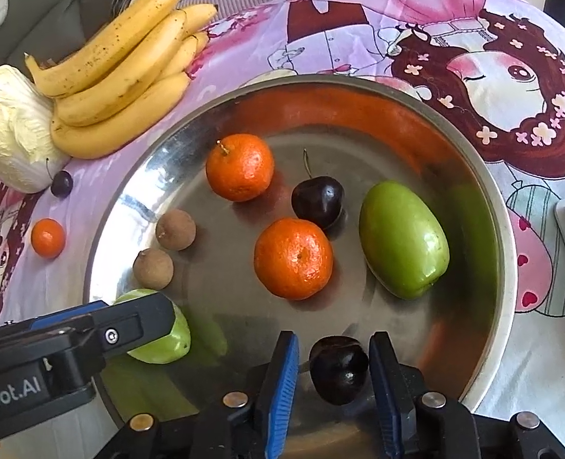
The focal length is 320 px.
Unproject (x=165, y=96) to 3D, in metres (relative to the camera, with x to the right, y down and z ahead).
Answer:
(-0.111, -0.123, 0.262)

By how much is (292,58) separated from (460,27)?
15.0 centimetres

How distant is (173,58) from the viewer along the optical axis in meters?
0.267

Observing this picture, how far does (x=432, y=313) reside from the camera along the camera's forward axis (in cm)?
12.5

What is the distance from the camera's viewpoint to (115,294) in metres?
0.175

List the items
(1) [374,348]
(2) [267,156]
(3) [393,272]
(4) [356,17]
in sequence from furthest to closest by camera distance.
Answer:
(4) [356,17], (2) [267,156], (3) [393,272], (1) [374,348]

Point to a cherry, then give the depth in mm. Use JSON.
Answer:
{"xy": [339, 369], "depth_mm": 106}

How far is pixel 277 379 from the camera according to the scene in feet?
0.275

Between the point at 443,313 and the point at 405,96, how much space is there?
111mm

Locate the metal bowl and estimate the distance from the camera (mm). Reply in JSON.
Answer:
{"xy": [494, 306], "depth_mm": 96}

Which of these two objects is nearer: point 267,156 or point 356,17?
point 267,156

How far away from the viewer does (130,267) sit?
0.613ft

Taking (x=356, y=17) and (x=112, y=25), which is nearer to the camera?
(x=112, y=25)

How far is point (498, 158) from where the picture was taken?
0.468ft

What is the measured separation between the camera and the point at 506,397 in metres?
0.095

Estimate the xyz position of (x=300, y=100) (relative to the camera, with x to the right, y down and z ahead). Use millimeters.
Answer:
(9, -79, 183)

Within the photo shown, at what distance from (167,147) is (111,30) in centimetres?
15.4

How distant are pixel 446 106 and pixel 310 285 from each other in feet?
0.458

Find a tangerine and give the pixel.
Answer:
(48, 238)

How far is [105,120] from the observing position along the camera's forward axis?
0.260m
